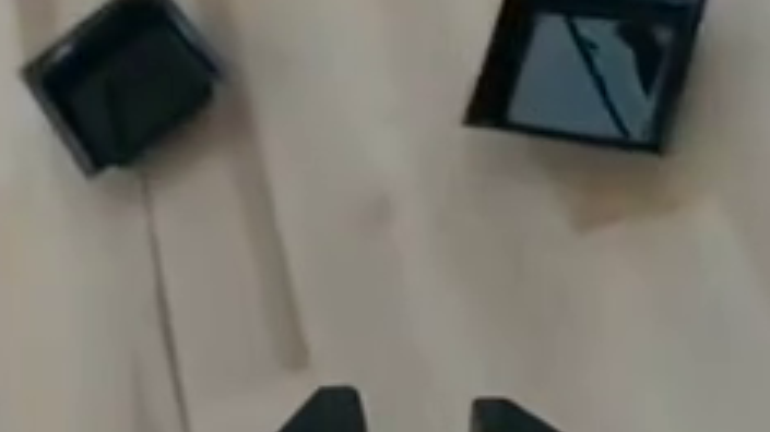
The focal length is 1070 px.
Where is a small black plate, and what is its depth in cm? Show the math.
Location: (126, 76)
Edge pixels: (57, 129), (193, 26)
Span in the image = √((193 - 57)² + (129 - 26)²) = 171 px
Real span ≈ 6.1 cm
Distance from the camera = focal length · real span / span in the image = 1070 · 6.1 / 171 = 38.2 cm
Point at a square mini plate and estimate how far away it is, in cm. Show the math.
Location: (591, 50)
Edge pixels: (492, 37), (686, 67)
Span in the image = √((686 - 492)² + (67 - 37)²) = 196 px
Real span ≈ 6.0 cm
Distance from the camera = focal length · real span / span in the image = 1070 · 6.0 / 196 = 32.8 cm
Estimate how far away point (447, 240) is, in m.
0.330
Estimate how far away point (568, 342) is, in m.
0.305
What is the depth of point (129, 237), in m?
0.367
